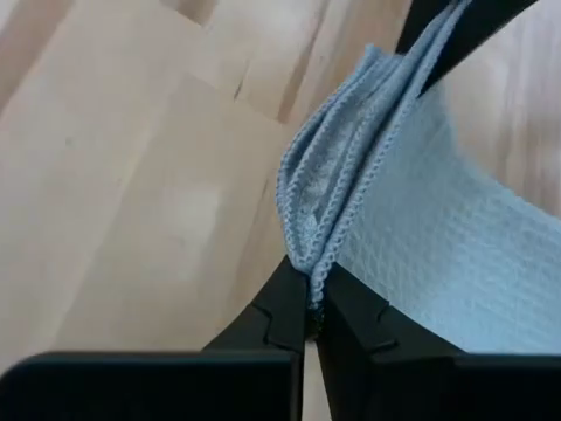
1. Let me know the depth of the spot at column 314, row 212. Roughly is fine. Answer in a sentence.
The spot at column 314, row 212 is at a depth of 11 cm.
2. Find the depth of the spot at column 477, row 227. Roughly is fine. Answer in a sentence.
The range from the camera to the spot at column 477, row 227 is 19 cm.
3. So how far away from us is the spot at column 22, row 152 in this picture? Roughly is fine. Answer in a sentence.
From the lens, the spot at column 22, row 152 is about 12 cm away.
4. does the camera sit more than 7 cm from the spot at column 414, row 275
yes
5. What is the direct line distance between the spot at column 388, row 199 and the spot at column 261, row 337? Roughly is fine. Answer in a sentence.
Measured in 3D, the distance from the spot at column 388, row 199 to the spot at column 261, row 337 is 12 cm.
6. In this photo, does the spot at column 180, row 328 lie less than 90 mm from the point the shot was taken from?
no
